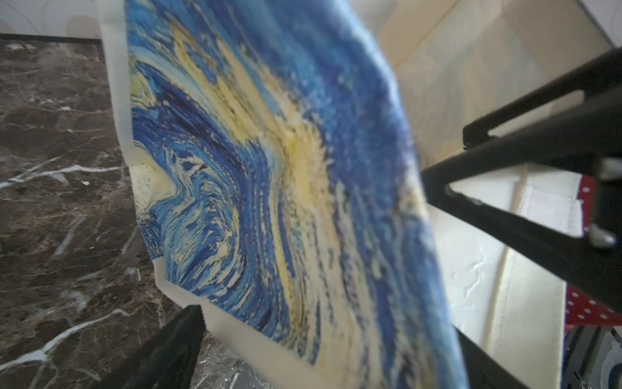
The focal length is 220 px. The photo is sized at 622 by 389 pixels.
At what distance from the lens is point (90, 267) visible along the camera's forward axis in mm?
220

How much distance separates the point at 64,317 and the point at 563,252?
349 millimetres

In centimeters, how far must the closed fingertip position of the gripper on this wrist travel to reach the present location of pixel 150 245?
22.7

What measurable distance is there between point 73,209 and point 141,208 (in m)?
0.065

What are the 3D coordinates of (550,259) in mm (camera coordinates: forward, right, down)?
(79, 89, 22)

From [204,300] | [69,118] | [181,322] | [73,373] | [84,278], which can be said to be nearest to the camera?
[181,322]

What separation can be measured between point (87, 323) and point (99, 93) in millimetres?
272

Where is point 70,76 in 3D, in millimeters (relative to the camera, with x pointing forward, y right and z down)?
(292, -320, -148)

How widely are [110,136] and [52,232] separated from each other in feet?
0.392

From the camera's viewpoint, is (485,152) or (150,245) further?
(150,245)

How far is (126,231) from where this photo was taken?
0.242 metres

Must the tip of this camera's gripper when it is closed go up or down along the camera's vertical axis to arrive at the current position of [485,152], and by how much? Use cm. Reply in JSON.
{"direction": "up", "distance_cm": 6.6}

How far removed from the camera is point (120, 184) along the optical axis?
0.853 ft

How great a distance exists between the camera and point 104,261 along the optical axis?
0.740ft

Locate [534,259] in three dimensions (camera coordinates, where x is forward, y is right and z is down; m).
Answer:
(0.084, 0.087, 0.024)

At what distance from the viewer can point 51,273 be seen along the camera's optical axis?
0.685 ft

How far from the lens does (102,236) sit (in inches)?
9.19

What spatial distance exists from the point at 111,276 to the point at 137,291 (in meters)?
0.029

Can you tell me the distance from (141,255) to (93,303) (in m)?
0.052

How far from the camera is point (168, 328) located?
77 mm

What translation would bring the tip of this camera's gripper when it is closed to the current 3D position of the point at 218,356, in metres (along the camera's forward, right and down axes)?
(0.129, -0.093, 0.106)

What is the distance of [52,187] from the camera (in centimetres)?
23.7

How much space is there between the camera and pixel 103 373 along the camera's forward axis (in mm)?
193

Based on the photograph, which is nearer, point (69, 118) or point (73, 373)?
point (73, 373)

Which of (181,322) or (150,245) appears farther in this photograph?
(150,245)

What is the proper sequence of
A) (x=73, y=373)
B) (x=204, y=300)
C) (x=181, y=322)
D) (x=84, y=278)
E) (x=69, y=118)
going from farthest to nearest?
(x=69, y=118)
(x=84, y=278)
(x=73, y=373)
(x=204, y=300)
(x=181, y=322)
